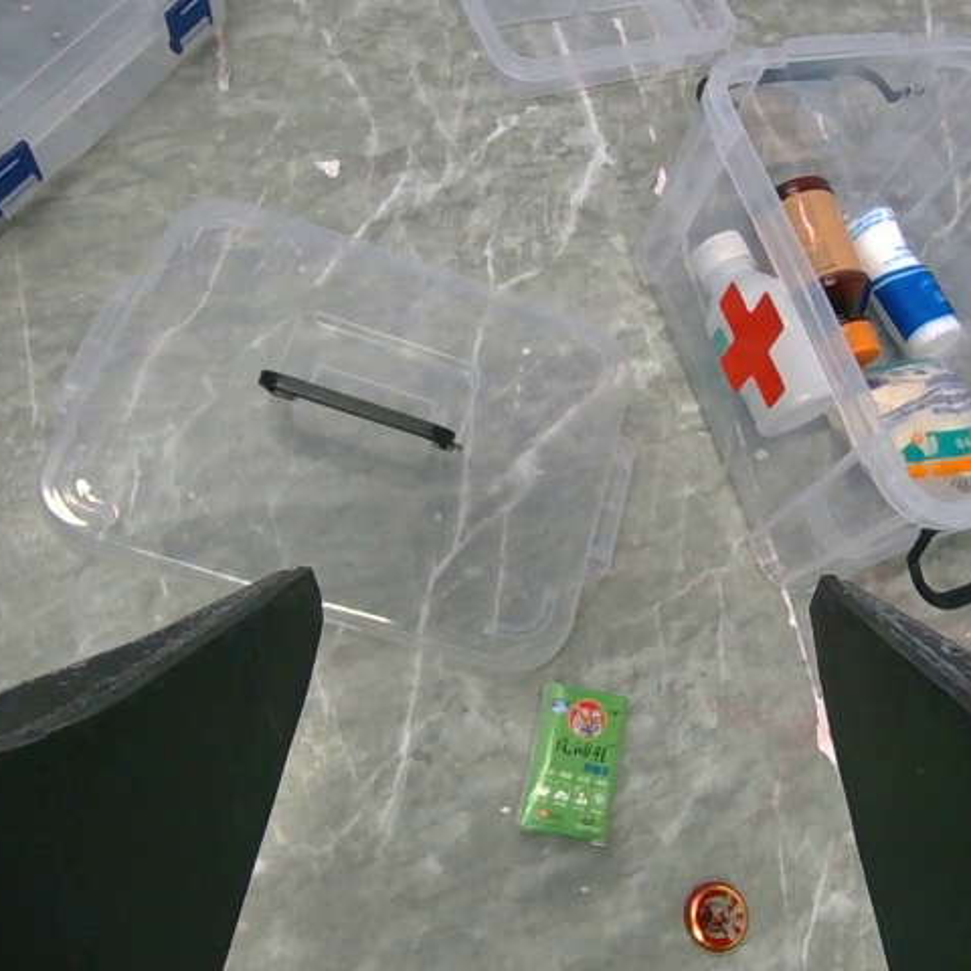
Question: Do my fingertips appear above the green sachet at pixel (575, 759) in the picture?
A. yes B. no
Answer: A

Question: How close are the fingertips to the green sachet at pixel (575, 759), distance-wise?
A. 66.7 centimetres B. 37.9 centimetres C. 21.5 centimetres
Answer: C

